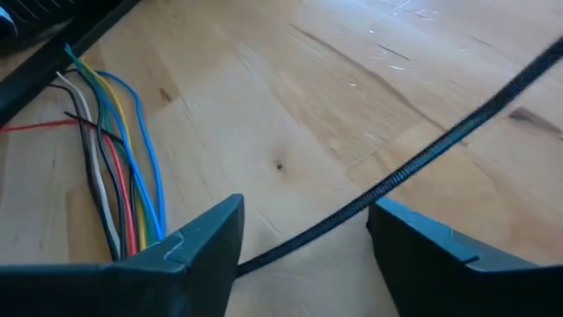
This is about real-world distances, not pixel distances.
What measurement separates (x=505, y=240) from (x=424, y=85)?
71mm

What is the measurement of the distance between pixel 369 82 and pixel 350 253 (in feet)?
0.27

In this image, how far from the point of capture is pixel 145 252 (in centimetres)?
6.3

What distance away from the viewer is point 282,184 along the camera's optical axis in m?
0.12

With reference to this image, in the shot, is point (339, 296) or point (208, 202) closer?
point (339, 296)

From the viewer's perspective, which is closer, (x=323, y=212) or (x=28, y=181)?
(x=323, y=212)

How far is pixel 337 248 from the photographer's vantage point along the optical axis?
103 millimetres

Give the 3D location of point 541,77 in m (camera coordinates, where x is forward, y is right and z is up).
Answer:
(0.115, 0.106, 0.034)

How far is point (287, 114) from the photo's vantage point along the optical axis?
0.469 feet

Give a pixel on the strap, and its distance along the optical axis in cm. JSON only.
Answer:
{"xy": [322, 227], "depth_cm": 10.5}

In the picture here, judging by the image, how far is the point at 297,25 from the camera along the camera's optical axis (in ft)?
0.59

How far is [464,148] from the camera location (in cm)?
10.9

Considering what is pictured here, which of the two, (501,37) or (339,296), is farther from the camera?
(501,37)

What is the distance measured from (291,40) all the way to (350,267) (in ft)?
0.44

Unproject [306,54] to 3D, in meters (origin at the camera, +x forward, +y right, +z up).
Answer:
(0.163, 0.014, 0.060)

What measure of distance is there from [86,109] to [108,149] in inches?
2.11

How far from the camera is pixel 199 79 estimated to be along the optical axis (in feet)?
0.59

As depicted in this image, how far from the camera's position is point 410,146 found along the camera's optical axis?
0.378 feet
